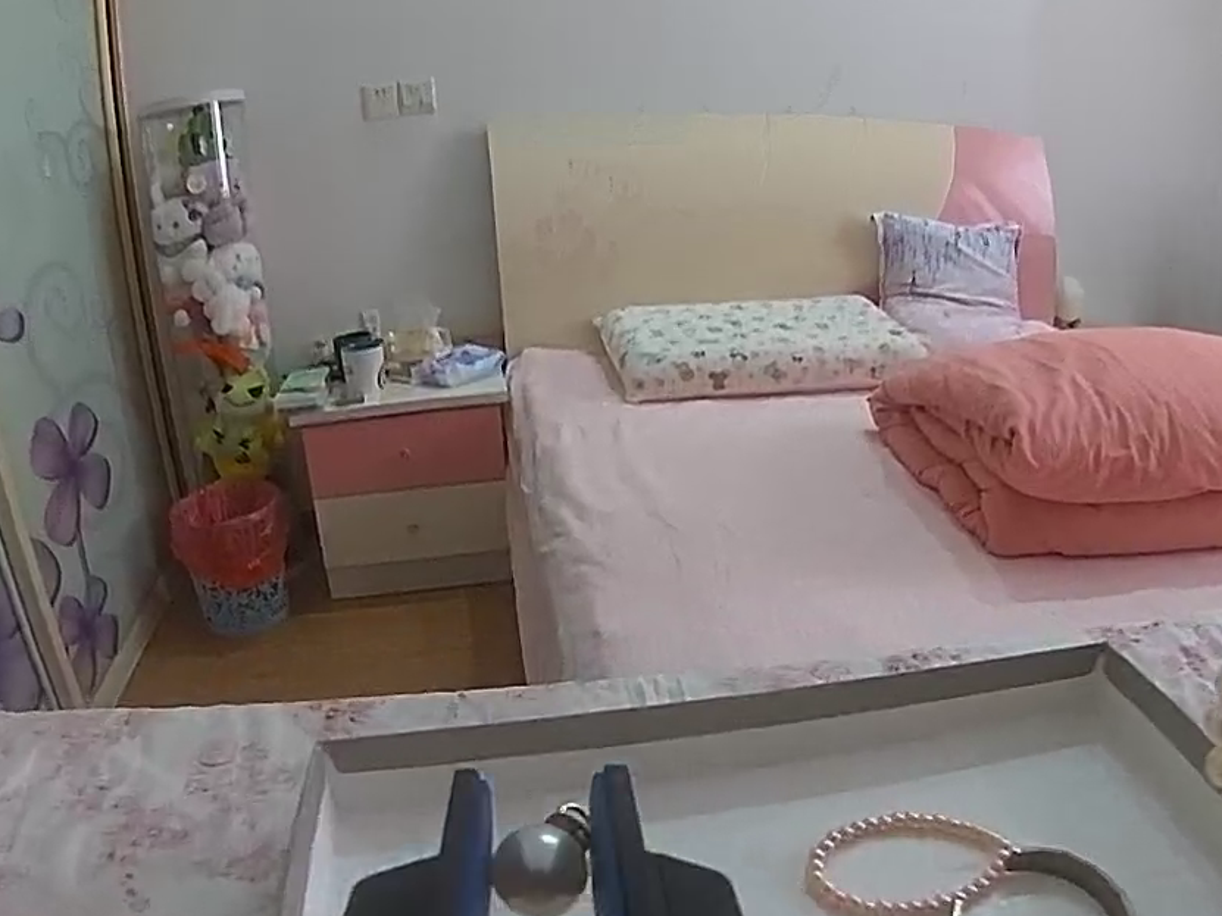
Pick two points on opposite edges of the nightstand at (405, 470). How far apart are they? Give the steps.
True span ≈ 46.6 cm
Opposite edges: (396, 385), (418, 589)
Span in pixels = √((418 − 396)² + (589 − 385)²) = 205 px
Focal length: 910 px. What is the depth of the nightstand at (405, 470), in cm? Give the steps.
Depth = focal length × true span ÷ span in pixels = 910 × 46.6 ÷ 205 = 206.9 cm
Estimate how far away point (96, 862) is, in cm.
30.5
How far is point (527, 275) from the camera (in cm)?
203.2
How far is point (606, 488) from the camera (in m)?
1.403
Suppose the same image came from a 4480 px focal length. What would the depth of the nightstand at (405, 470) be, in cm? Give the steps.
Depth = focal length × true span ÷ span in pixels = 4480 × 46.6 ÷ 205 = 1018.4 cm
